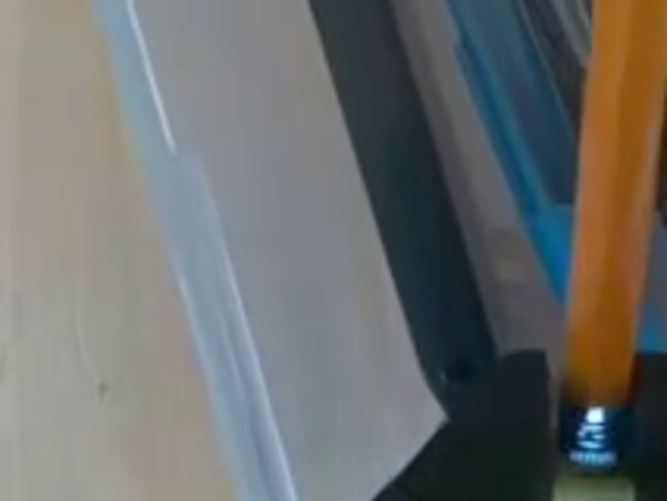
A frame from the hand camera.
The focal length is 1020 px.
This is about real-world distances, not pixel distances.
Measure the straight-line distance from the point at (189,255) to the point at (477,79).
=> 4.9cm
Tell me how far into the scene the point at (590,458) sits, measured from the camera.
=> 9.6cm
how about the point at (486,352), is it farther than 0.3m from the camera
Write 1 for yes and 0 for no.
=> 0
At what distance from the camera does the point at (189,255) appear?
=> 14.6cm
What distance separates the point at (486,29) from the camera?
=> 12.0cm
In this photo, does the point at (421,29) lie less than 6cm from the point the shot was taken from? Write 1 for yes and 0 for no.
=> 0
